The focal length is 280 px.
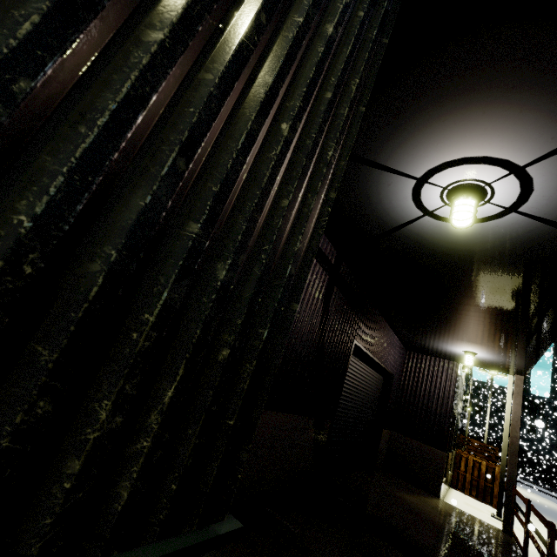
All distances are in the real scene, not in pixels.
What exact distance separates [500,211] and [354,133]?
3020 mm

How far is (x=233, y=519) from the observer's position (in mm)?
1108

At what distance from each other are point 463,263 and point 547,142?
2.55 m

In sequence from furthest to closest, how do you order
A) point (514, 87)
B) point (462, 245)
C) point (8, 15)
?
1. point (462, 245)
2. point (514, 87)
3. point (8, 15)

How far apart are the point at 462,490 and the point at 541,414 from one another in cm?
6008

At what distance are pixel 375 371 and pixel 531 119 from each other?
9.14m

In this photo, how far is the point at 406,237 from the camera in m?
4.71

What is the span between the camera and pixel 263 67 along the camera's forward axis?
101 cm

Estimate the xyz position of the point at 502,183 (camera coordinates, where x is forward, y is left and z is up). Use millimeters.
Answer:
(3152, -2537, 1079)

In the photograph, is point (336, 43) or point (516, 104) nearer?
point (336, 43)

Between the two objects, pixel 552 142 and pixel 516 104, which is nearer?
pixel 516 104

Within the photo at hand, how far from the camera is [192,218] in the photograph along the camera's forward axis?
84 cm

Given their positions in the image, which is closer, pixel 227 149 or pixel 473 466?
pixel 227 149

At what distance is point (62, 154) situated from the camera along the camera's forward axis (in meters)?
0.58

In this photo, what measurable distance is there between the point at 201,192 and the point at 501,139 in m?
3.24

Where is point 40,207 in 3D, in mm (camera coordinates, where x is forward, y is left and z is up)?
(559, 477, 142)

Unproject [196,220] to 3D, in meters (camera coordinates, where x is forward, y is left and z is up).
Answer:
(0.85, 0.25, 0.18)

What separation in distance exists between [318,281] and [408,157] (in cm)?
282

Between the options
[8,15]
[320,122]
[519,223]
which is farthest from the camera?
[519,223]

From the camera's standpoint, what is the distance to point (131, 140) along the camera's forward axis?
68 centimetres

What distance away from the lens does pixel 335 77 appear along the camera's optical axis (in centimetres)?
142

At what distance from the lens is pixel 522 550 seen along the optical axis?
696 cm

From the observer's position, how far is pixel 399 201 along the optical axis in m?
3.99
